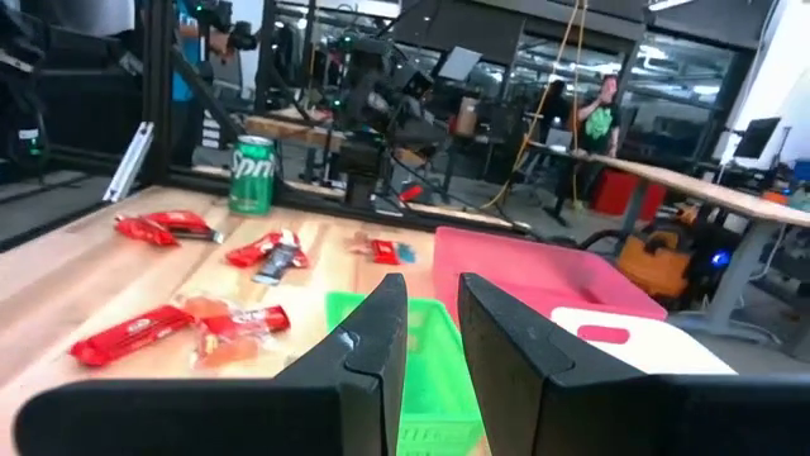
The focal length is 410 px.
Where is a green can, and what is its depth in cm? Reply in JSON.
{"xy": [252, 175], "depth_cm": 63.9}
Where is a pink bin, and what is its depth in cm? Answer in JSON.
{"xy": [532, 272], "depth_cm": 62.6}
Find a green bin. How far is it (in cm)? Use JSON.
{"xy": [437, 361], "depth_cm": 36.9}
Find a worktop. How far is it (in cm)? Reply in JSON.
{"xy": [76, 272], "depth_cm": 42.2}
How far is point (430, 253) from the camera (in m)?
0.677
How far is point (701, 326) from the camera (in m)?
2.677
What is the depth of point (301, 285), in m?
0.494
